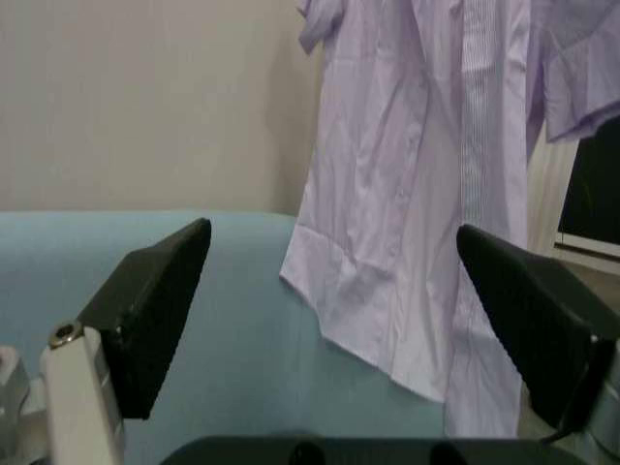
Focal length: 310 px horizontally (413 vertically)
From the camera's point of view, is pixel <299, 328> more than 100 cm away? (yes/no) -> No.
What's the camera depth reading for pixel <186, 347>? Give it in cm. -> 57.5 cm.
Please report the distance between the lens and pixel <374, 388>. Give it in cm. -> 61.3 cm.
Tell me how far into the scene pixel <367, 408> sits, measured from the camera. Give it in cm. -> 62.9 cm.
